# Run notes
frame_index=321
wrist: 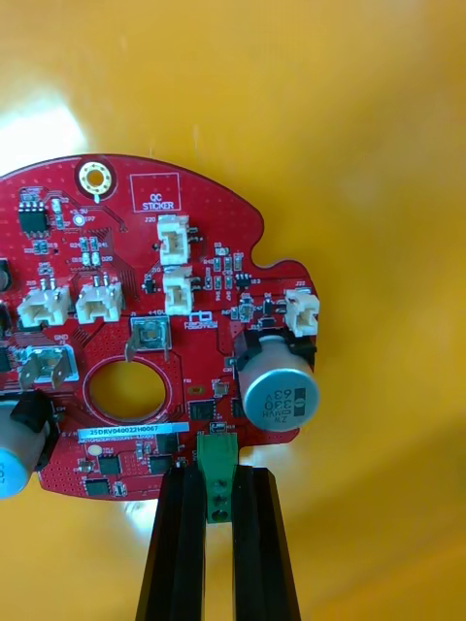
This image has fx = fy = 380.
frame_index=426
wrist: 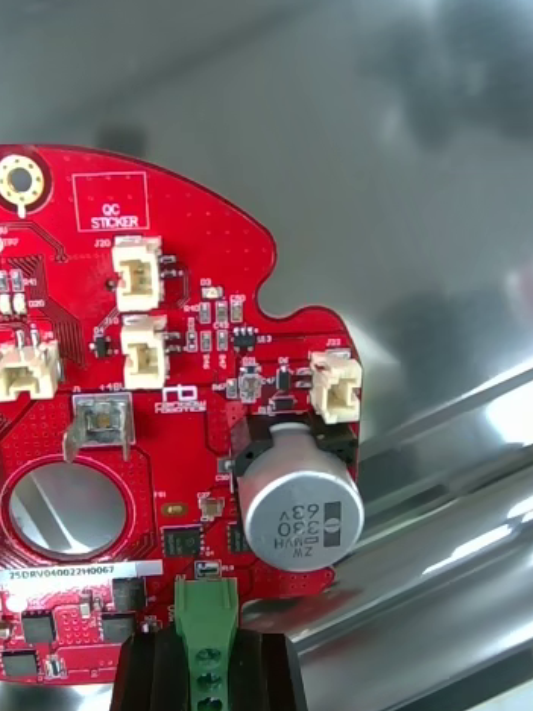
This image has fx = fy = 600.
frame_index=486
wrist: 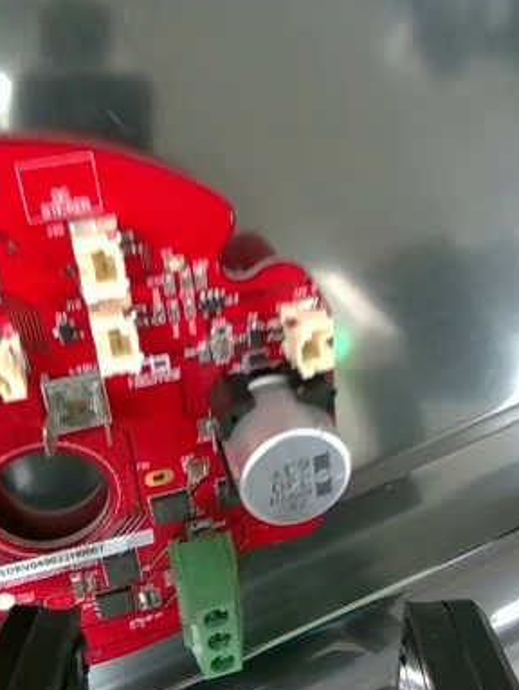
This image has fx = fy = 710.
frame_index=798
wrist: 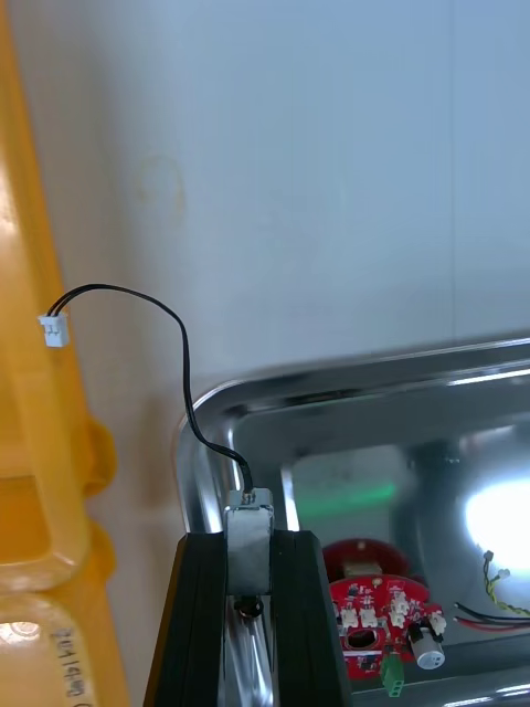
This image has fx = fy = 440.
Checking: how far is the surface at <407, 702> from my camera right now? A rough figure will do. 0.27 metres
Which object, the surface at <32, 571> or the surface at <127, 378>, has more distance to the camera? the surface at <127, 378>
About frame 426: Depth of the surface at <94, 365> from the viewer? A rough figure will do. 0.10 metres
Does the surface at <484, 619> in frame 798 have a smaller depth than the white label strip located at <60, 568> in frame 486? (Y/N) N
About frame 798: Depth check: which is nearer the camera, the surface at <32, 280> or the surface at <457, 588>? the surface at <32, 280>
